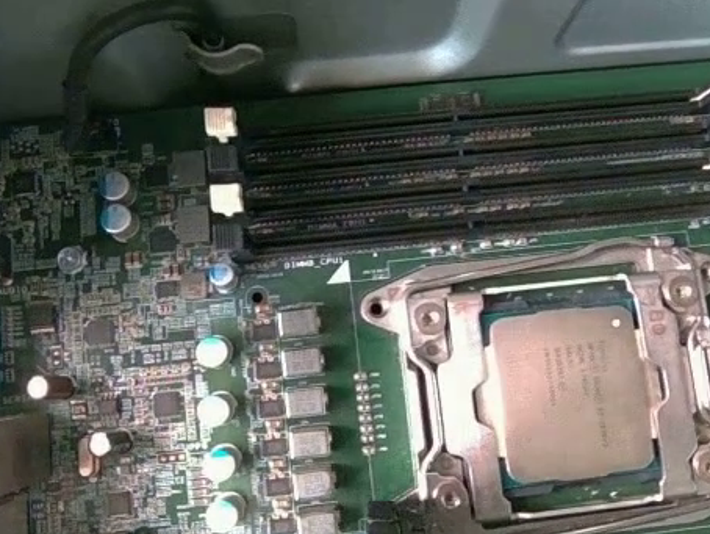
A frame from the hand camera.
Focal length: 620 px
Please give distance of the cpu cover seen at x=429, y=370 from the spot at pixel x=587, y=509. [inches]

2.1

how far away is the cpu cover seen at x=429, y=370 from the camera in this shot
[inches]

6.3

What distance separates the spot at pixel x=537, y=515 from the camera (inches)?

6.1

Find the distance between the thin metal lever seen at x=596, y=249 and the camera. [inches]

6.7

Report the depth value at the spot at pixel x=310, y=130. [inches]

6.9

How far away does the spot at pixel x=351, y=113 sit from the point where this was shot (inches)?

7.0

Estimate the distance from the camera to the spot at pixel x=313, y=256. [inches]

6.7

